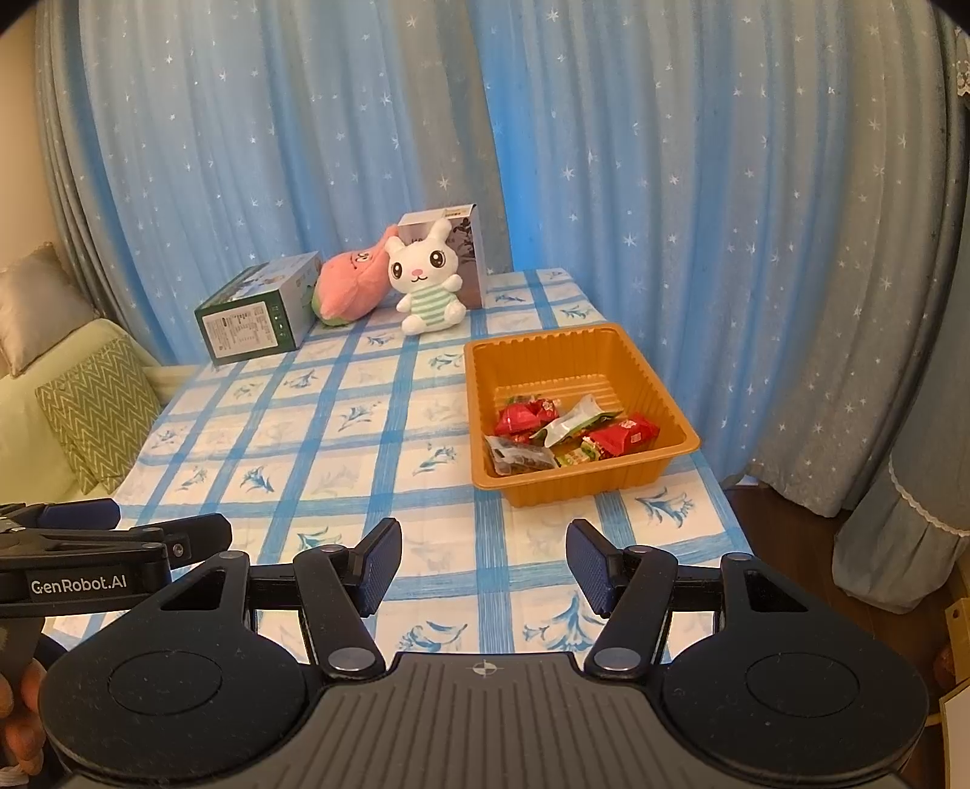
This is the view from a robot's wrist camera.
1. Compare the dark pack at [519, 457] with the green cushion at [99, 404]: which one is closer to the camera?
The dark pack.
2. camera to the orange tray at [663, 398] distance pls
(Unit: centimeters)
About 44.8 cm.
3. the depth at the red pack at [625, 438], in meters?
About 0.442 m.
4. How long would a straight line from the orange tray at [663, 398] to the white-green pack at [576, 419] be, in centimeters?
About 10.2 cm.
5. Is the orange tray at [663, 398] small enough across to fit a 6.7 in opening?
Nope.
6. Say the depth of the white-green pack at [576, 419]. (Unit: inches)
About 19.7 in.
